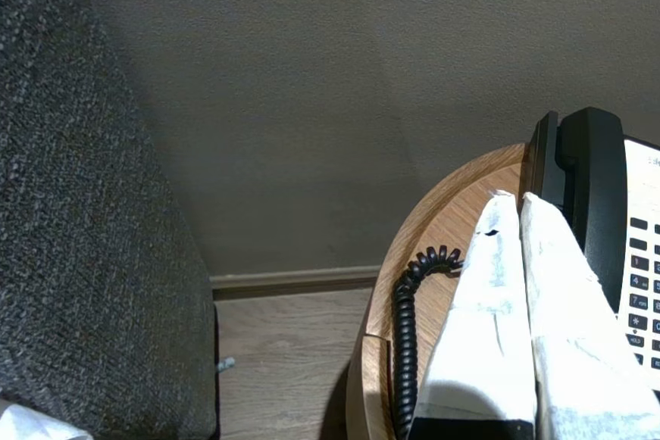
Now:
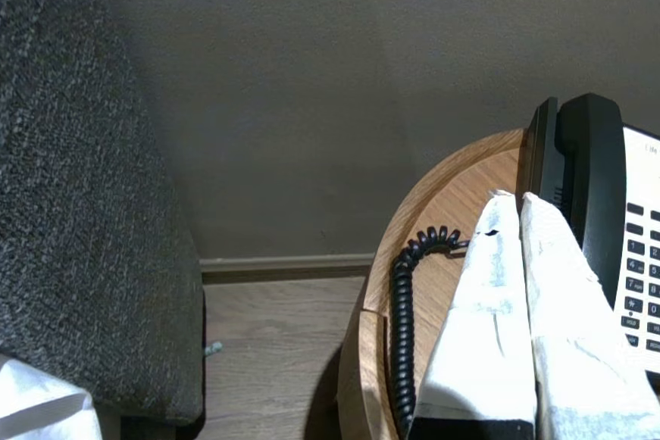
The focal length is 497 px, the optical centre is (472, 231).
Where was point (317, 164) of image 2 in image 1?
[321, 181]
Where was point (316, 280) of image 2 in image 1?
[326, 293]
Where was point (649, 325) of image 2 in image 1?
[654, 343]
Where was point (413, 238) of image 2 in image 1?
[413, 260]
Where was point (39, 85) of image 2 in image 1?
[35, 128]
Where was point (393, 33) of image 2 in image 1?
[391, 52]
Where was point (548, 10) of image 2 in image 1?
[546, 23]
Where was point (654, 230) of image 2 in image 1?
[658, 245]
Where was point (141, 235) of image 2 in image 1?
[147, 263]
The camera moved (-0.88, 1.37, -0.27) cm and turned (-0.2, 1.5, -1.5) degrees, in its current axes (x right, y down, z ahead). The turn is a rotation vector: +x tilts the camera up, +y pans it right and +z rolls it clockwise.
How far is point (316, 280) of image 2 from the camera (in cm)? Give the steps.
In image 1: (326, 293)
Lens distortion: small
Without the rotation = (326, 293) rotated by (0.2, -1.5, 1.5) degrees = (310, 288)
Shift in y = 288 - 280 = 8 px, too small to triangulate
Depth: about 88.4 cm
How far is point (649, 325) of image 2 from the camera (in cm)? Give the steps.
In image 1: (654, 343)
Lens distortion: small
Without the rotation = (654, 343) rotated by (0.2, -1.5, 1.5) degrees = (636, 345)
Shift in y = 345 - 325 = 20 px
Pixels from centre = 345 - 231 = 114 px
Depth = (focal length * move down - pixels from centre * move ahead) / shift = (497 * 1.37 - 114 * (-0.27)) / 20 = (680.89 - (-30.78)) / 20 = 711.67 / 20 = 35.6 cm
